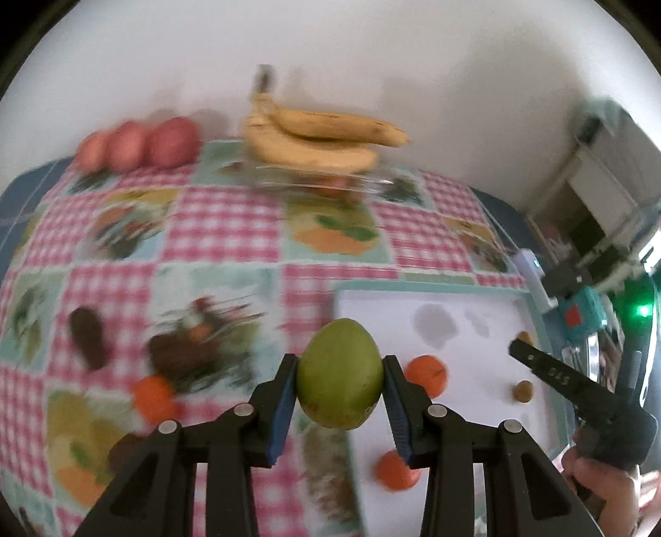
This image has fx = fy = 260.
The camera sees point (476, 481) at a depth of 15.5 cm.
By my estimate, point (290, 304) is 22.3 cm from the camera.
The estimated depth of point (462, 392) from the camera is 20.8 cm.
Comparing how far point (492, 323) and point (237, 117) are from the camera, the nearer is point (492, 323).
Of point (135, 296) and point (274, 187), the one in front from the camera's view is point (135, 296).
Taking depth into account, point (135, 296) and point (237, 117) are 30.5 cm apart.
As the crow flies, point (462, 392) to point (492, 323) is 10.8 cm.
